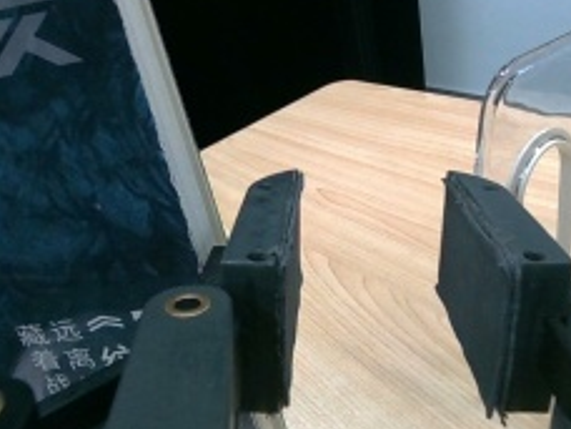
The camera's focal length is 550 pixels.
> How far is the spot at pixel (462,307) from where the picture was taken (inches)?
~3.5 in
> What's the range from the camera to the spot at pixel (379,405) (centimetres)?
~24.3 cm
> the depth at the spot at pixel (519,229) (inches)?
~3.1 in
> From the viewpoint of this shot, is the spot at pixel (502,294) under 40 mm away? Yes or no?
no
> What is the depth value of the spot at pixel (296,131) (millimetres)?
~511 mm
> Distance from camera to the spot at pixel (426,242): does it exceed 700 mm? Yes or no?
no
